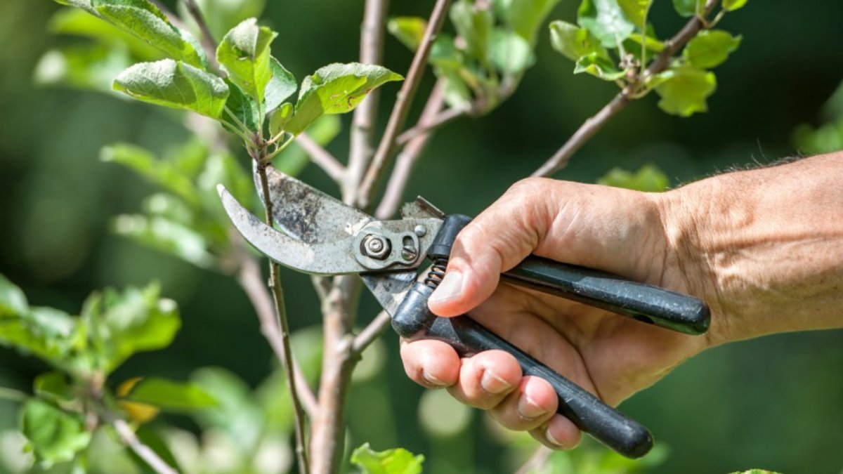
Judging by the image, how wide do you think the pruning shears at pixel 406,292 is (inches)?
2.0 in
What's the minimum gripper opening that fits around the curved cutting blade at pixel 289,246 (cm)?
2.1 cm
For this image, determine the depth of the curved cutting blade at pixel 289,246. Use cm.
61.9 cm
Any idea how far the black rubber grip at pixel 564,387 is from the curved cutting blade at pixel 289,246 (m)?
0.122 m
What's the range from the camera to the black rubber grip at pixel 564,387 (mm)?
614 mm
